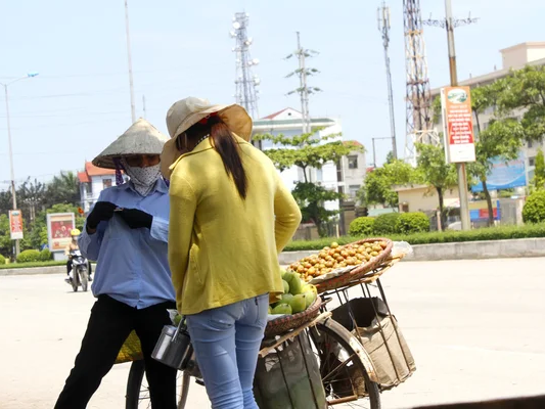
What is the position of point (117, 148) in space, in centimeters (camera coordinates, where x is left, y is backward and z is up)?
(78, -464, 28)

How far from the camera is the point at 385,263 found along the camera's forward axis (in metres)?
5.24

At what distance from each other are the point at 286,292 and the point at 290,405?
1.85 ft

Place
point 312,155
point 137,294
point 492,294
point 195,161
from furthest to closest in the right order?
point 312,155
point 492,294
point 137,294
point 195,161

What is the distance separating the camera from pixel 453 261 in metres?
22.8

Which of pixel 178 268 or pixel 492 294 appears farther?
pixel 492 294

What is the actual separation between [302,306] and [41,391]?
413 cm

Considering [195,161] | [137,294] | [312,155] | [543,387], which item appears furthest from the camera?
[312,155]

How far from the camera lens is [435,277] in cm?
1734

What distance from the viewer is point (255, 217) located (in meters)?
3.50

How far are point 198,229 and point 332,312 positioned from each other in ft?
6.93

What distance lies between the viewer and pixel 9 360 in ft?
32.5

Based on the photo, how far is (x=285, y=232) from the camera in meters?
3.95

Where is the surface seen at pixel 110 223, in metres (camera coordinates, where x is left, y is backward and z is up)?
(0.82, -4.64, -0.10)

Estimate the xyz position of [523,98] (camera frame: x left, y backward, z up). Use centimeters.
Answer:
(-890, -3277, 376)

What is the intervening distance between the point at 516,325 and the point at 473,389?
131 inches

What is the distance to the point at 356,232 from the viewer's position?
105ft

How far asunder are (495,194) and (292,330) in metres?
73.6

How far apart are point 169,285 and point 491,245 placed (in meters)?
18.8

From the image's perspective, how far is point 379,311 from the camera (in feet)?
17.9

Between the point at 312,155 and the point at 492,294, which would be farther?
the point at 312,155

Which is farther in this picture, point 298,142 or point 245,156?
point 298,142

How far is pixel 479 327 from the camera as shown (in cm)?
960
